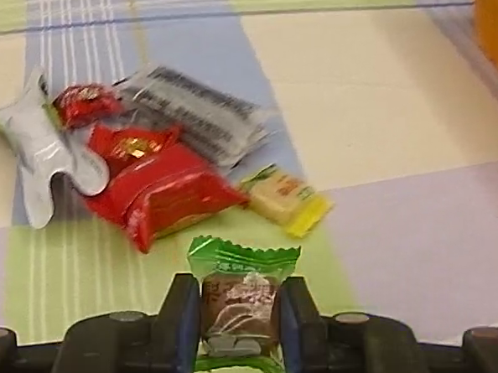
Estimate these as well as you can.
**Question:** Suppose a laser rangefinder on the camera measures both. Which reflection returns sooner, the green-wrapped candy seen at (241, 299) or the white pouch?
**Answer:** the green-wrapped candy

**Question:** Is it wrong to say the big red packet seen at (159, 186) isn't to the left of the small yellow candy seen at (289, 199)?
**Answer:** yes

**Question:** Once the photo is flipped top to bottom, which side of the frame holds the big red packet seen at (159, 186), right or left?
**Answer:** left

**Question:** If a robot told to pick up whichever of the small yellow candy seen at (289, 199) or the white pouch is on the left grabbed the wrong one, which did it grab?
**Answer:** the small yellow candy

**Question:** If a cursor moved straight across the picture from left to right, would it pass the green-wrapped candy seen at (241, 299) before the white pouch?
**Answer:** no

